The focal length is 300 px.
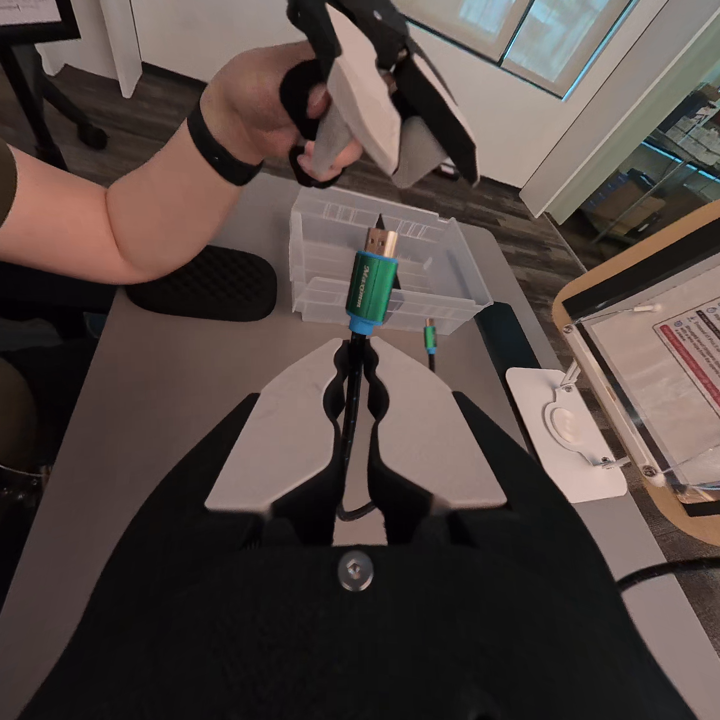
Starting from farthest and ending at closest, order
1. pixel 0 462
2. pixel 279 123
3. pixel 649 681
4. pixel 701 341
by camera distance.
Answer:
pixel 701 341 > pixel 0 462 > pixel 279 123 > pixel 649 681

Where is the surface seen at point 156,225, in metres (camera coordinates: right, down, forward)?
(-0.219, -0.145, 0.325)

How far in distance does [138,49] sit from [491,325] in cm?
284.0

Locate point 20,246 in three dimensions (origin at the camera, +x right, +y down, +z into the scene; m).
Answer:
(-0.326, -0.109, 0.290)

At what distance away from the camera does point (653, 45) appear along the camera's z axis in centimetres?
216.3

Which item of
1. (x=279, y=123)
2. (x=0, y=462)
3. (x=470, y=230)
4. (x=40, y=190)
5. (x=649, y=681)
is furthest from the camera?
(x=470, y=230)

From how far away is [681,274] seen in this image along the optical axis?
1.171 ft

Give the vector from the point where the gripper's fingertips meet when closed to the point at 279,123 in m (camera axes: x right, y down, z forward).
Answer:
(-0.058, -0.165, 0.076)

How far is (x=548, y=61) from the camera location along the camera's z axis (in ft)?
7.71

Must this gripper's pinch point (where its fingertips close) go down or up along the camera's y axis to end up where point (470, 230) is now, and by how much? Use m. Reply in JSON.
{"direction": "up", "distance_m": 0.328}

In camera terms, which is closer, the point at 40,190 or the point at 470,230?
the point at 40,190

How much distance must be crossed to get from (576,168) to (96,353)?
141.22 inches

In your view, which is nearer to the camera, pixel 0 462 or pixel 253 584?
pixel 253 584

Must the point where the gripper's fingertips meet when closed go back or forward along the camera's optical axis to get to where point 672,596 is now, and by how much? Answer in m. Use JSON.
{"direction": "forward", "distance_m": 0.271}

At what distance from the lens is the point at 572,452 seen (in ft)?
1.61

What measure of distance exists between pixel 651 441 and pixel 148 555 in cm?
46.6

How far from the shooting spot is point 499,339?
587 millimetres

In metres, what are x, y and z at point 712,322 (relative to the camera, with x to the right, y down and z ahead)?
(0.383, -0.041, 0.329)

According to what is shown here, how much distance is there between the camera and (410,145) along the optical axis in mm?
214

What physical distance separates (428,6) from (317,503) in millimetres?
3114

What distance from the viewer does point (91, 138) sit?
4.841ft

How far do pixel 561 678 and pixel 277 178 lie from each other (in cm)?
74.9

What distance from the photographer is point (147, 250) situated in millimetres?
344

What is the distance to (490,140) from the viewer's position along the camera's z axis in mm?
2724

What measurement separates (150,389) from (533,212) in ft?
11.98

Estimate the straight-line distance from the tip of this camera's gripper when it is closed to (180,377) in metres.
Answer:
0.30
